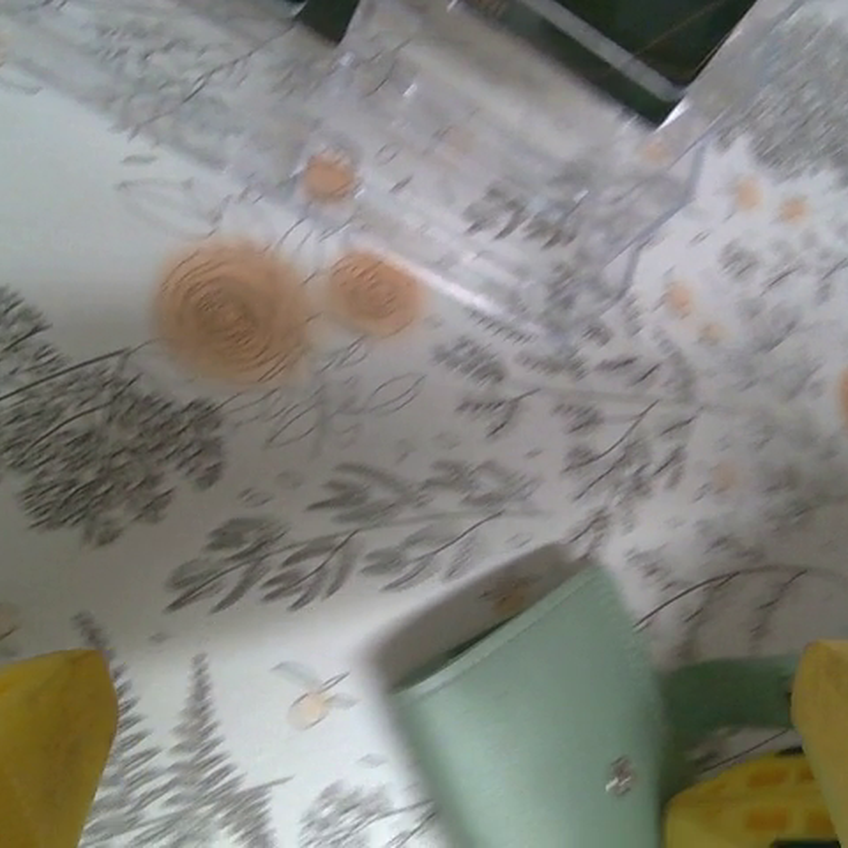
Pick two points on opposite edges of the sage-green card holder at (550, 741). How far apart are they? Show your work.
Real size ≈ 6.8 cm
Opposite edges: (536, 605), (660, 811)
Size in the image = √((660 − 536)² + (811 − 605)²) = 240 px
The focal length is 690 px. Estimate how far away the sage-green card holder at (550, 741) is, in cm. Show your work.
Depth = focal length × real size / size in the image = 690 × 6.8 / 240 = 19.6 cm
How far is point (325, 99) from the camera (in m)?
0.211
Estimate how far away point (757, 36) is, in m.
0.314
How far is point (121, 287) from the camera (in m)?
0.175
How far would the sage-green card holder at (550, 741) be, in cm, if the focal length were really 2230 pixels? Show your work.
Depth = focal length × real size / size in the image = 2230 × 6.8 / 240 = 63.2 cm
